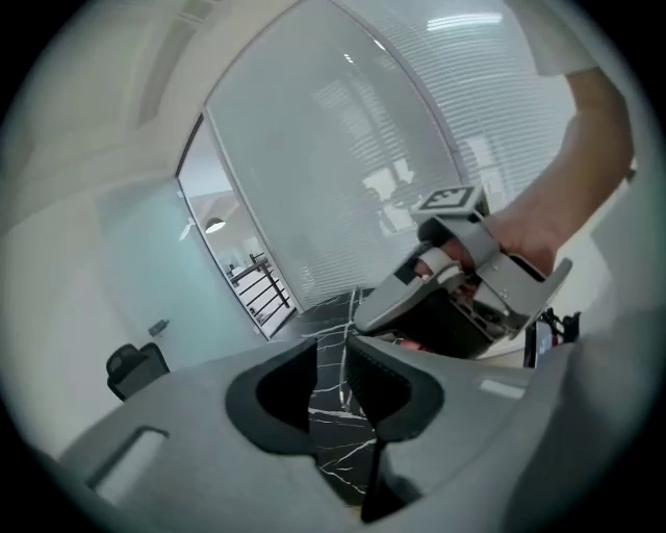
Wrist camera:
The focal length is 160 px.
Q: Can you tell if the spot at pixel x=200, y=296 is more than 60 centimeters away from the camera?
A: Yep
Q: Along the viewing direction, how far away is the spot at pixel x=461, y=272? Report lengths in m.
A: About 0.111 meters
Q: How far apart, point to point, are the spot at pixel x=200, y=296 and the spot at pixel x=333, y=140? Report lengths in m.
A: About 1.709 meters
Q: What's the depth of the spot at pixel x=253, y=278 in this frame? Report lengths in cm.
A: About 216.0 centimeters
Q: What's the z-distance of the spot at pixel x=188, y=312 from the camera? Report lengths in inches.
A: About 44.2 inches
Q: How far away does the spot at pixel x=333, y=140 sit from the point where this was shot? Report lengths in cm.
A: About 59.5 centimeters
